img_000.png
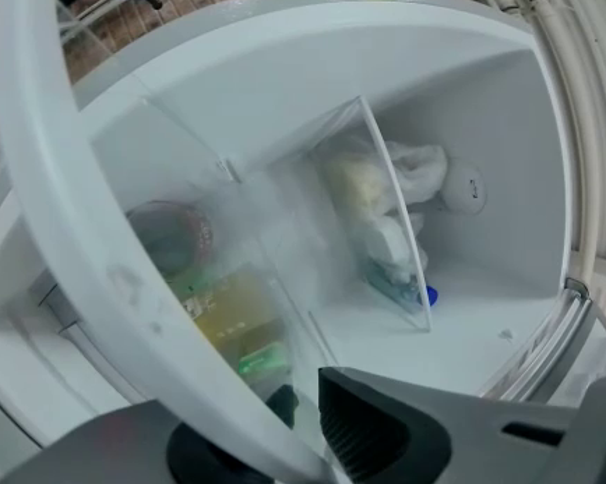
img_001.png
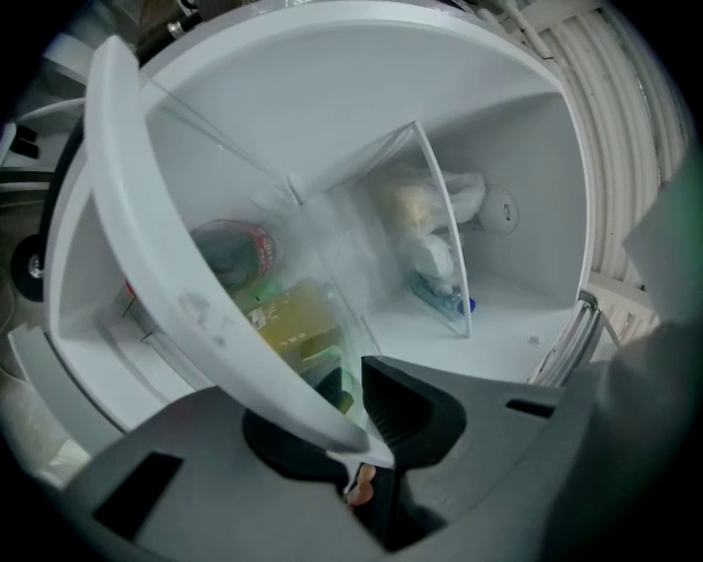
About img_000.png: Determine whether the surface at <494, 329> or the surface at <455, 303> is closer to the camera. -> surface at <494, 329>
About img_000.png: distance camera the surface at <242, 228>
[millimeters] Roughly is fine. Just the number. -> 524
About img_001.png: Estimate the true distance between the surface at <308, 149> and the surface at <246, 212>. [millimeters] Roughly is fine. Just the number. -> 165
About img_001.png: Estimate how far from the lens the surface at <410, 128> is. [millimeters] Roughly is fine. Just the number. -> 186
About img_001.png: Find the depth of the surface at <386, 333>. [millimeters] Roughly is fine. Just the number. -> 456
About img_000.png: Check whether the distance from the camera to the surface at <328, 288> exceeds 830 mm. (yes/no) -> No
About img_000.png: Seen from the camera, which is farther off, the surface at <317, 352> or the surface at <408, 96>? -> surface at <317, 352>
